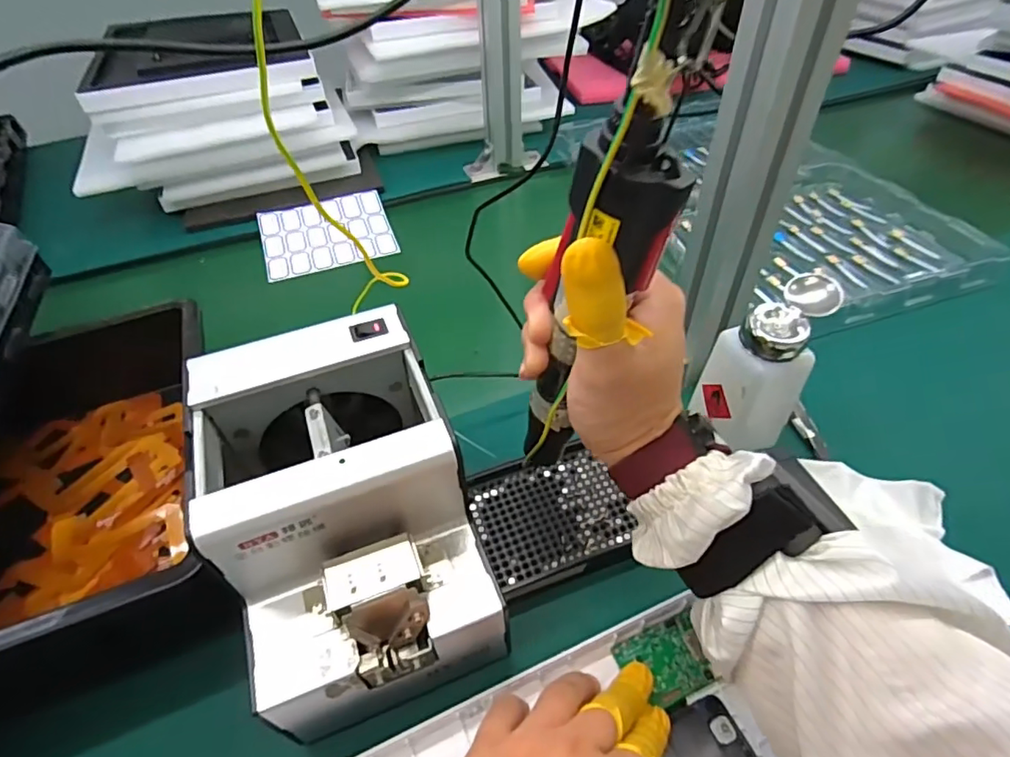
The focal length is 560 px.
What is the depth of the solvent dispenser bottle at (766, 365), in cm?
40.0
